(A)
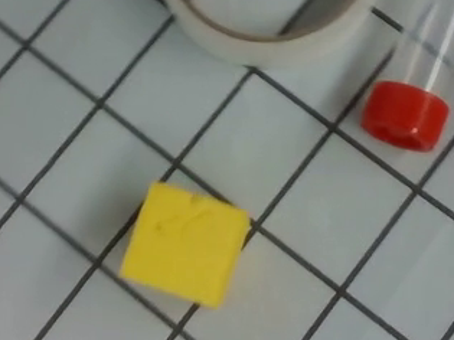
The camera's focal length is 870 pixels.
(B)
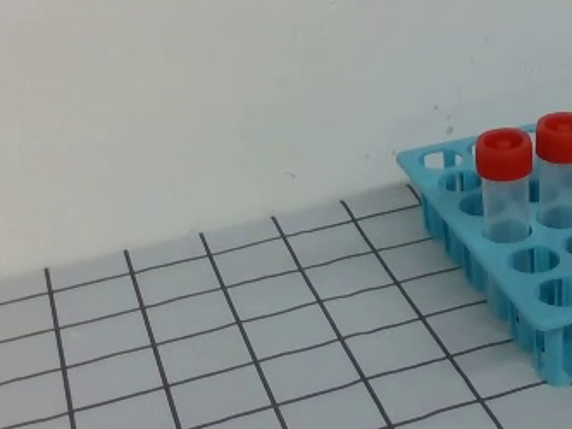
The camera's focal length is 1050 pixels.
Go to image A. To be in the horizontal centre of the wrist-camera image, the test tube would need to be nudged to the left.
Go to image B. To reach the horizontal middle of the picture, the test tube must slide left.
